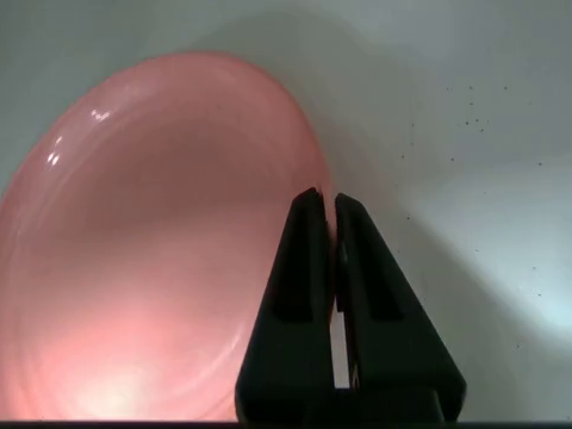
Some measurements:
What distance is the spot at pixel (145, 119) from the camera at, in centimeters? 17.1 centimeters
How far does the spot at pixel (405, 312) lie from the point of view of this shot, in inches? 3.1 inches
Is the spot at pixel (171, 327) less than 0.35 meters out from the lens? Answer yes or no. yes
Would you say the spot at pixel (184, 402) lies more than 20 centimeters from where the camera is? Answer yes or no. no
